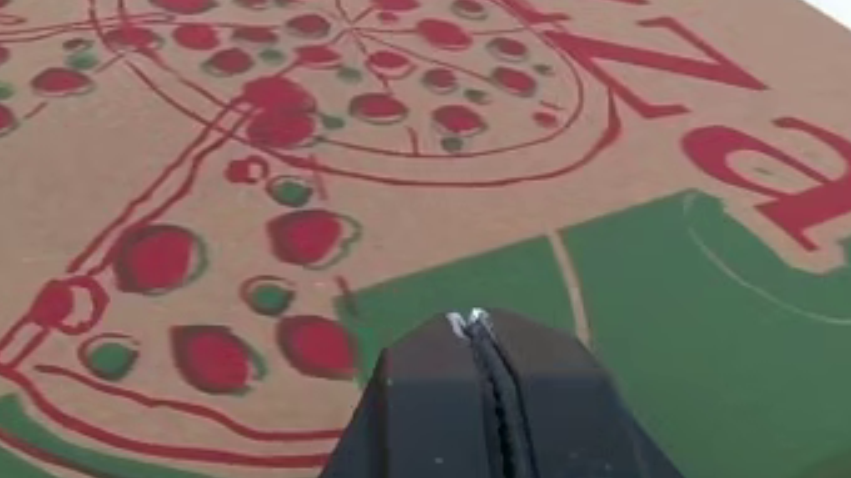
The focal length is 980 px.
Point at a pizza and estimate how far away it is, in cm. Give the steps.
Pixel: (374, 71)
Opposite edges: (90, 5), (603, 94)
Apparent span = √((603 - 90)² + (94 - 5)²) = 521 px
True span ≈ 9.3 cm
Depth = focal length × true span / apparent span = 980 × 9.3 / 521 = 17.5 cm
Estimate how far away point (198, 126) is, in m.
0.151
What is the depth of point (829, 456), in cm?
12.3
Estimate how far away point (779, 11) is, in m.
0.214
